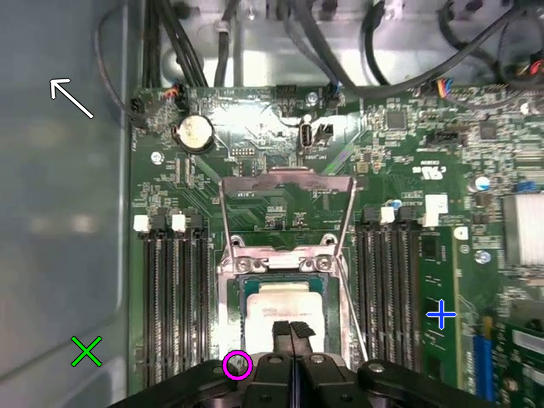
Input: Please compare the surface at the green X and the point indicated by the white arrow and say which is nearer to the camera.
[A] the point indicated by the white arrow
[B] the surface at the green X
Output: [A] the point indicated by the white arrow
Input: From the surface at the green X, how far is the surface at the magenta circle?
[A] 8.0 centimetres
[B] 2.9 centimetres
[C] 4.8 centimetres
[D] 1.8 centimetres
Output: [A] 8.0 centimetres
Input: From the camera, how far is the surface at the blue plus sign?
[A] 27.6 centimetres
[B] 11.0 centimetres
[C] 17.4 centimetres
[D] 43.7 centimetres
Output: [C] 17.4 centimetres
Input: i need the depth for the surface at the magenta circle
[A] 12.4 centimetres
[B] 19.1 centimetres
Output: [B] 19.1 centimetres
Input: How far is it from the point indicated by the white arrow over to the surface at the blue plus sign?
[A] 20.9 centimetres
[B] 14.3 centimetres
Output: [A] 20.9 centimetres
